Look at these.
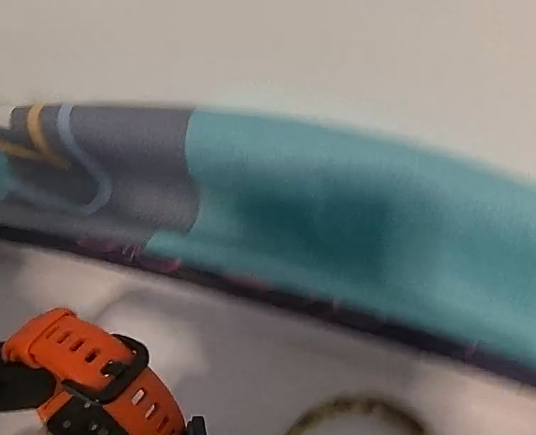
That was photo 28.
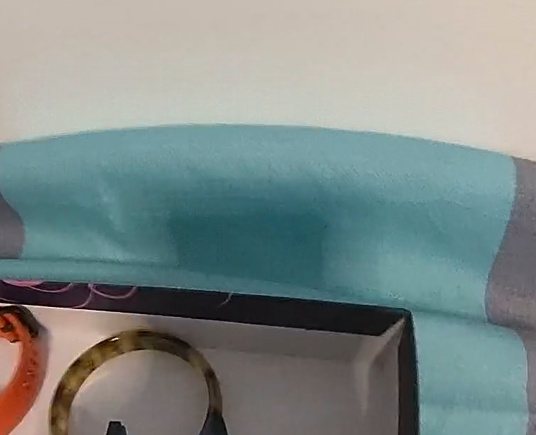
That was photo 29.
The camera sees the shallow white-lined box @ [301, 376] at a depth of six inches.
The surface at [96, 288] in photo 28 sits seven inches from the camera.
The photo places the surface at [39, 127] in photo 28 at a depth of ten inches.
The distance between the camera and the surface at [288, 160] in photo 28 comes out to eight inches.
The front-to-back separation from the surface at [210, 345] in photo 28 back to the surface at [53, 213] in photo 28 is four inches.
